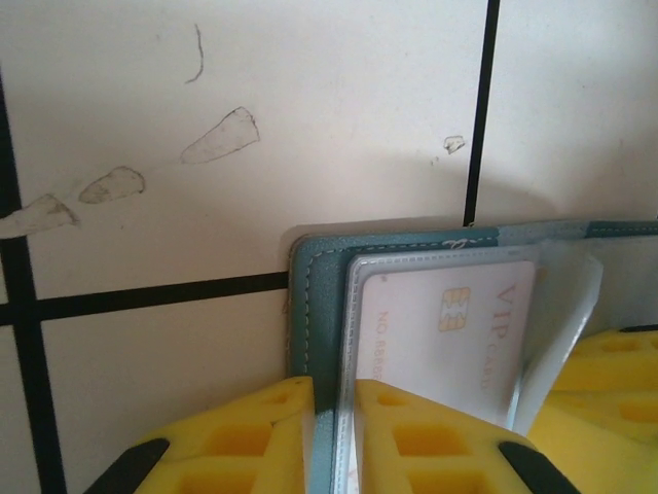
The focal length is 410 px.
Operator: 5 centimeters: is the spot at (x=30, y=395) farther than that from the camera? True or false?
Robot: true
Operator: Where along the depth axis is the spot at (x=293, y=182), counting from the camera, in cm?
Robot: Along the camera's viewing axis, the spot at (x=293, y=182) is 8.4 centimeters out.
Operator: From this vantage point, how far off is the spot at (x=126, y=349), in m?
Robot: The camera sees the spot at (x=126, y=349) at a depth of 0.077 meters.
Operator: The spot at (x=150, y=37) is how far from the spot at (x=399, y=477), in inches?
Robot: The straight-line distance between the spot at (x=399, y=477) and the spot at (x=150, y=37) is 3.1 inches.
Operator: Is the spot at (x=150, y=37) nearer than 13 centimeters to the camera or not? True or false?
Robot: true
